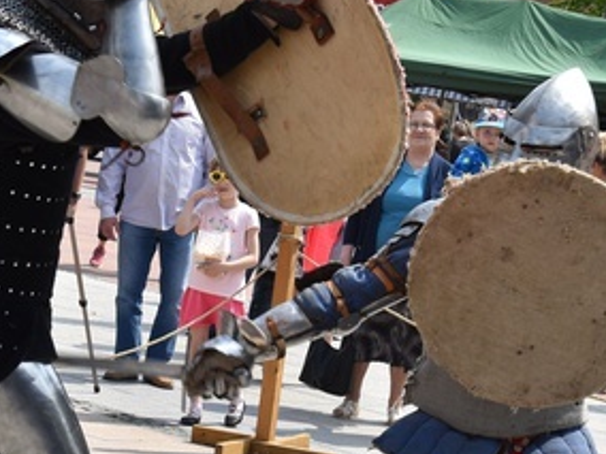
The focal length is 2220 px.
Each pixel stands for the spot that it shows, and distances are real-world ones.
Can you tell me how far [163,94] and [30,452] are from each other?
29.6 inches

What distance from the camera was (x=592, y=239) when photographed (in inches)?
200

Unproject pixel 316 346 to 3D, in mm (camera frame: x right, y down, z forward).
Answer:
(45, 388, 7209)

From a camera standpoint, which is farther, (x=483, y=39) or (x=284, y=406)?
(x=483, y=39)

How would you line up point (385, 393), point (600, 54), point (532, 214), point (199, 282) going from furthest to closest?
point (600, 54), point (385, 393), point (199, 282), point (532, 214)

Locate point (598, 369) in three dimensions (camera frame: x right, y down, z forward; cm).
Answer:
(68, 33, 506)

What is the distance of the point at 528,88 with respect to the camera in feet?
67.3

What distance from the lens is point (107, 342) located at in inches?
520

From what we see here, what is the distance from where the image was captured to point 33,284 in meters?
4.50

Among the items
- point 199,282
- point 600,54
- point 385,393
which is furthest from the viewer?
point 600,54

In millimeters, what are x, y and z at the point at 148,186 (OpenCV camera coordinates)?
(-789, -206, 11371)

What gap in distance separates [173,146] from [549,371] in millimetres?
6647

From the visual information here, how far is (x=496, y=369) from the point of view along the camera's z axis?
5.06 meters

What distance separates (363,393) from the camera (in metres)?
12.9

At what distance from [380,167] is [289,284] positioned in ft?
17.2

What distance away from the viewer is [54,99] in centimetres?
419

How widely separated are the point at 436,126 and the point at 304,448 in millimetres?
2643

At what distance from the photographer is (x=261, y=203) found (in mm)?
4859

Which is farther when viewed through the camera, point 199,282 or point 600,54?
point 600,54

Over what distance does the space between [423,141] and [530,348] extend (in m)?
6.62

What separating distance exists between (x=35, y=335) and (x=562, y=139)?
1.48 metres

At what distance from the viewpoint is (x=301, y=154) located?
188 inches

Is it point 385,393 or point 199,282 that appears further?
point 385,393
